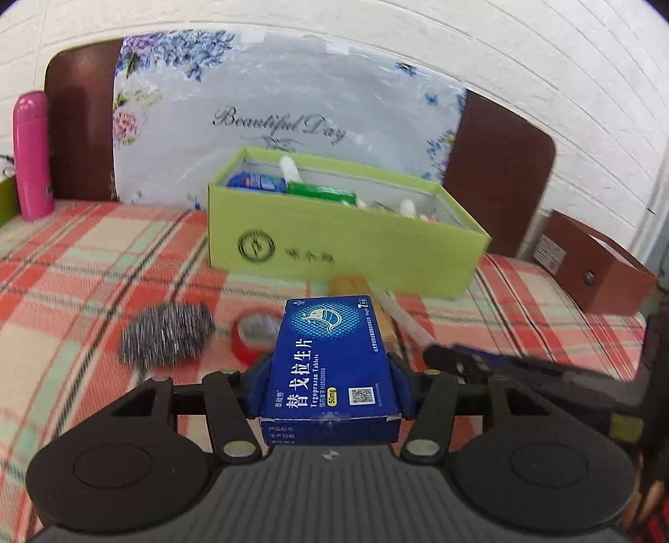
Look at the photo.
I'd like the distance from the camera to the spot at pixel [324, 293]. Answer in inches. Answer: 12.0 in
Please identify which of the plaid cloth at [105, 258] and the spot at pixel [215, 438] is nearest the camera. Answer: The spot at pixel [215, 438]
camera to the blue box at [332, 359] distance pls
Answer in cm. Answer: 14.2 cm
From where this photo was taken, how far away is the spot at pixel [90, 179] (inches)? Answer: 14.1 in
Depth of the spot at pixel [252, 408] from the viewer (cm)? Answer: 10.3 cm
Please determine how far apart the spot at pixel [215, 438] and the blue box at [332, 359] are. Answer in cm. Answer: 8.3 cm
